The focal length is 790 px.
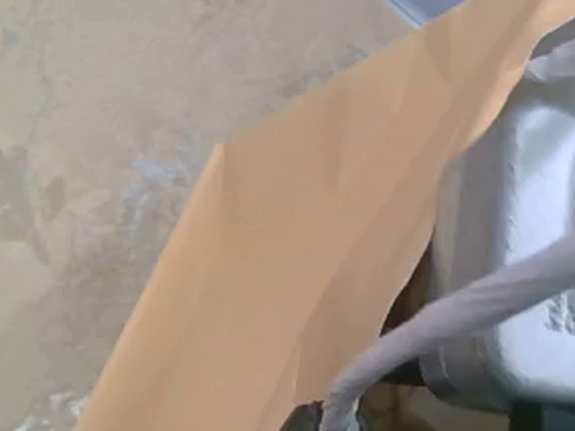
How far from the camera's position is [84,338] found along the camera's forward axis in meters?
0.410

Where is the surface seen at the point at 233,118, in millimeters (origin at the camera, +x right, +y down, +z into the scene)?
(-31, -58, 497)

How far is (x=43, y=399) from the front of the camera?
1.284 feet

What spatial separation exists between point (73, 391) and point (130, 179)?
0.413ft

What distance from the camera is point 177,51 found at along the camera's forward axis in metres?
0.510

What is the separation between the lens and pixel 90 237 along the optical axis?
1.436ft

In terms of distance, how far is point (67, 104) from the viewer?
0.473 metres

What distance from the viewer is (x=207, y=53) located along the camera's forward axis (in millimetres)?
515

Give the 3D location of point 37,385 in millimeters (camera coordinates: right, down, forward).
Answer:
(-121, 84, 394)

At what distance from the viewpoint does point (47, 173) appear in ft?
1.476

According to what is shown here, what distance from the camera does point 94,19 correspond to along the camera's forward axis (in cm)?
50.6

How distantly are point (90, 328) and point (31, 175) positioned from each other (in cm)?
9.3

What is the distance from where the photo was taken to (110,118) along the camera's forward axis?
1.560 ft

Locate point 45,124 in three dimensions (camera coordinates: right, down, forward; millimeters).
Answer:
(-134, -50, 464)
